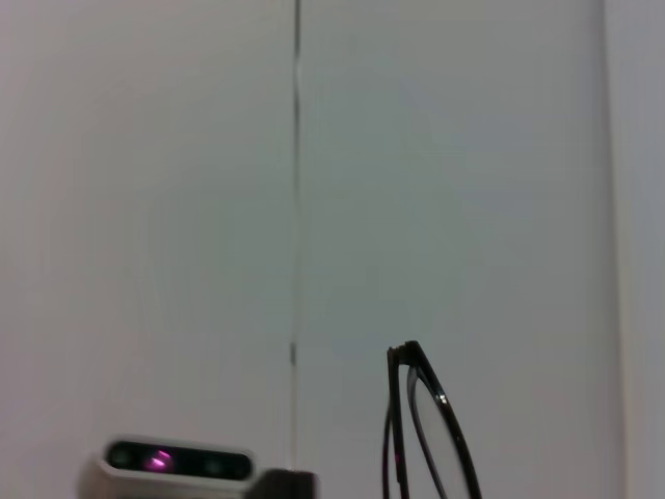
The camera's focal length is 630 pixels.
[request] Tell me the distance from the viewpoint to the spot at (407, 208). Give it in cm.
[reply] 78.8 cm
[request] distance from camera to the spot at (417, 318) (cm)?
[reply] 76.8 cm
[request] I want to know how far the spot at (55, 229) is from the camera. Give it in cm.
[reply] 73.6 cm
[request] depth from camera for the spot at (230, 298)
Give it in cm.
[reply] 74.7 cm
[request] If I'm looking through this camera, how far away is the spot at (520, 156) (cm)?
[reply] 81.1 cm
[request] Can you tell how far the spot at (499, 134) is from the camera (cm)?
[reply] 81.1 cm
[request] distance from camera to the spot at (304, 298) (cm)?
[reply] 75.7 cm
